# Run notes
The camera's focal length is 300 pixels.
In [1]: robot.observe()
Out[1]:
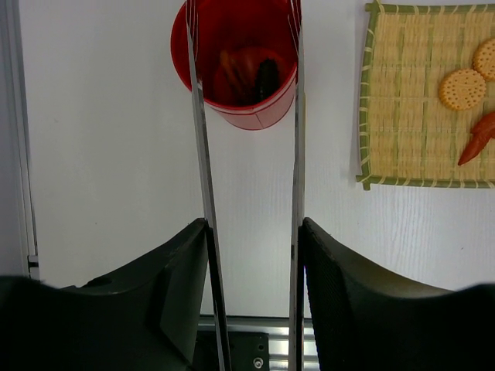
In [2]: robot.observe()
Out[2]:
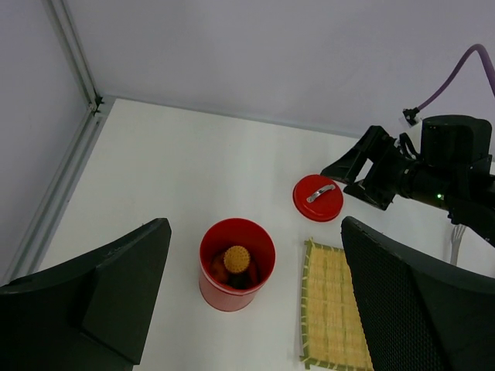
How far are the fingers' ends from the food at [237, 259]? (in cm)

37.9 centimetres

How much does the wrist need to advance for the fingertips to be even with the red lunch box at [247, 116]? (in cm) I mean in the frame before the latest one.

14.2 centimetres

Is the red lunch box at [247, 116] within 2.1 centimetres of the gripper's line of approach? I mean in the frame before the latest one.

no

